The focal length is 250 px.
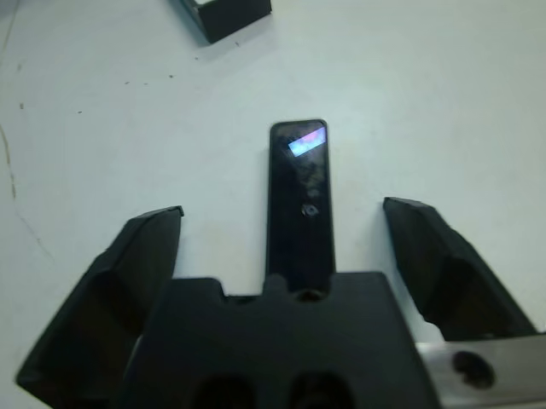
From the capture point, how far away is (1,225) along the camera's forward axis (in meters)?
0.14

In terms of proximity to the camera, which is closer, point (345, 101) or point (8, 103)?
point (345, 101)

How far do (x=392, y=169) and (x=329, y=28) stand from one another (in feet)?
0.34

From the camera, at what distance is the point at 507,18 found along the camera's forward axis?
0.457 ft

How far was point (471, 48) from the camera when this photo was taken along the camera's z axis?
0.14m

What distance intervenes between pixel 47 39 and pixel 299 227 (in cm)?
27.3

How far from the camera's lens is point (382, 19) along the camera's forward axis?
0.15m

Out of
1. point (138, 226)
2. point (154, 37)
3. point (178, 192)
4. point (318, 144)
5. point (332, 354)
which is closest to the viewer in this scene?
point (332, 354)

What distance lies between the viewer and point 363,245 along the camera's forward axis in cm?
11.2

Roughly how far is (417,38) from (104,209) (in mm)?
201

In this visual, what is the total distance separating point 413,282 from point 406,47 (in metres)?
0.13

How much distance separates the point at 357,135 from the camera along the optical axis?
130 mm

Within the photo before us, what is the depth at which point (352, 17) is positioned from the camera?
156mm

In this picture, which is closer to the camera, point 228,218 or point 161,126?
point 228,218

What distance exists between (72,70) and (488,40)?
0.27m

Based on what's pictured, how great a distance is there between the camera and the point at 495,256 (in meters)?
0.10

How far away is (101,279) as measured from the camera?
71 millimetres

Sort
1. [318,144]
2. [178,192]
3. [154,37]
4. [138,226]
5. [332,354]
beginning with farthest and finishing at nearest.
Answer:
[154,37]
[178,192]
[318,144]
[138,226]
[332,354]

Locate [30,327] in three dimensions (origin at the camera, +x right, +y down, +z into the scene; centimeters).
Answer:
(-12.6, 5.4, 12.2)

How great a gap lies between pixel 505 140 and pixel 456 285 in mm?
90

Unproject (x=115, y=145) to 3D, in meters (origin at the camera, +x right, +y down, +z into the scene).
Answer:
(-0.100, -0.044, 0.151)

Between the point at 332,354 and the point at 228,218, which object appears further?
the point at 228,218

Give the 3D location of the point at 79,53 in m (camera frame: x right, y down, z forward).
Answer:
(-0.153, -0.125, 0.186)
